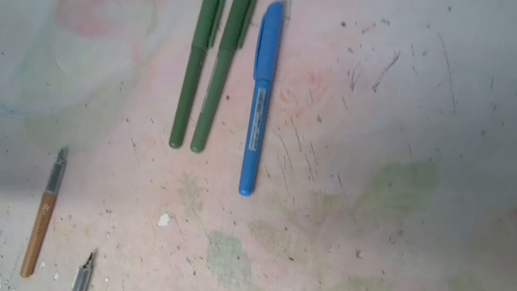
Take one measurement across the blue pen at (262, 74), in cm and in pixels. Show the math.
Real size ≈ 13.9 cm
Edge pixels: (243, 195), (275, 1)
Apparent size = √((275 - 243)² + (195 - 1)²) = 197 px
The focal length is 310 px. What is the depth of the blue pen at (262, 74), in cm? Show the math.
Depth = focal length × real size / apparent size = 310 × 13.9 / 197 = 21.9 cm
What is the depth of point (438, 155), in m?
0.185
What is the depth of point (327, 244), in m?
0.203
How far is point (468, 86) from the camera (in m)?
0.185
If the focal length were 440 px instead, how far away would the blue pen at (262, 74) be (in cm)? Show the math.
Depth = focal length × real size / apparent size = 440 × 13.9 / 197 = 31.0 cm
